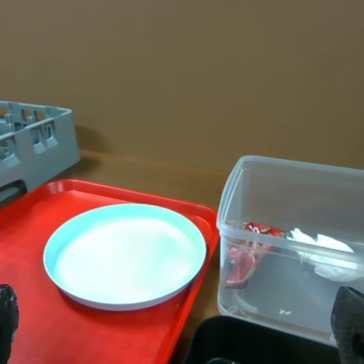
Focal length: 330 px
How far are the pincers' tips from the light-blue plate at (x=124, y=252) (cm)? Return JSON.
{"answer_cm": 31.3}
Which direction and how far sideways to align the fingertips with the red wrapper at (x=244, y=252) (cm)? Return JSON. Positive means left.
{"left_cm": -5.8}
Does the TCP fall short of the red wrapper at (x=244, y=252) after 8 centimeters along its heading? Return JSON.
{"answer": true}
